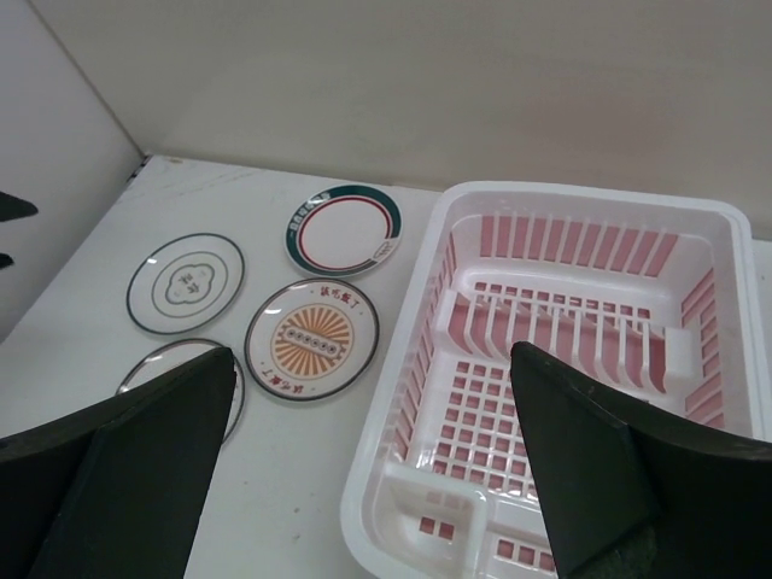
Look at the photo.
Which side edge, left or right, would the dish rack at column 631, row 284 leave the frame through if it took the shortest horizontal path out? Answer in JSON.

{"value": "right"}

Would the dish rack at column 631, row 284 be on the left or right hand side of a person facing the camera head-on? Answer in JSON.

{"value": "left"}

